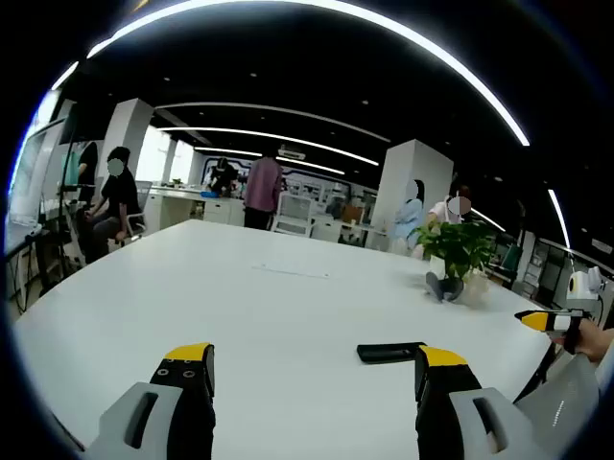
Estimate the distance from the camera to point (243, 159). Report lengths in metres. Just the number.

3.8

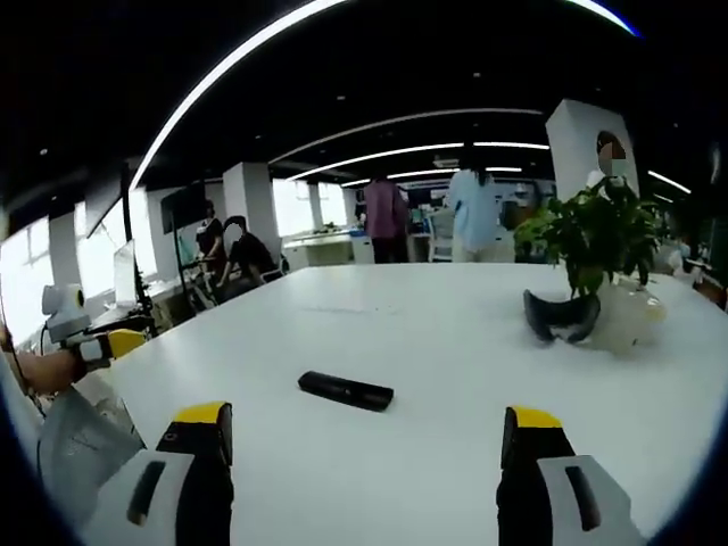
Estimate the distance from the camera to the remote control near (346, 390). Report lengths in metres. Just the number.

0.3

